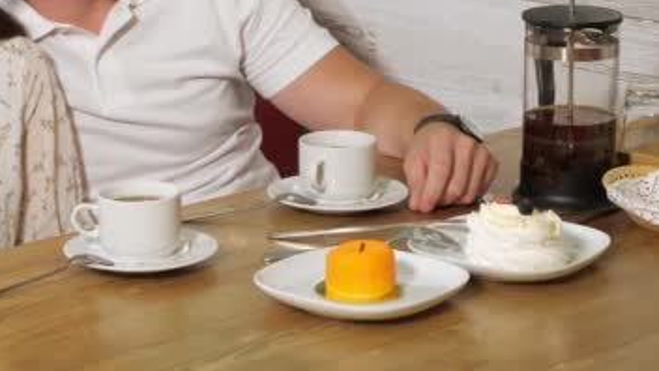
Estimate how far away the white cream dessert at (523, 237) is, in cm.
257.5
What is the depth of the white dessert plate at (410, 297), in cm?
252.8
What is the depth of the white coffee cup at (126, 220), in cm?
261.5
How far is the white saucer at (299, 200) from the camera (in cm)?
283.4
